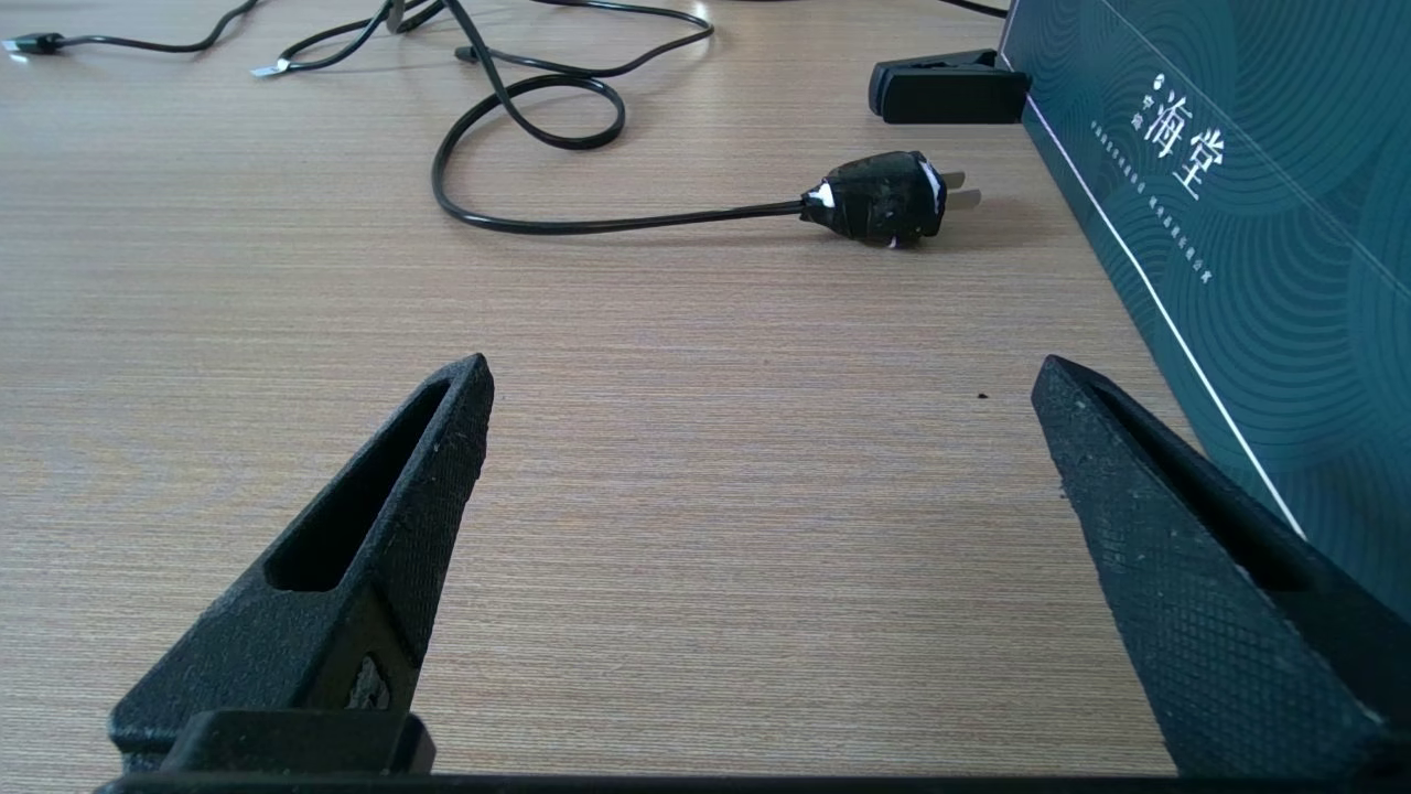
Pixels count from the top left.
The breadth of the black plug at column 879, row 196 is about 29 mm.
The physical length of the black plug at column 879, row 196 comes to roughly 59 mm.
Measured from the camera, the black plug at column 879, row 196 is 222 mm away.
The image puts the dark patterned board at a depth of 172 mm.
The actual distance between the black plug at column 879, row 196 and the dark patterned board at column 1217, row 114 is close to 88 mm.
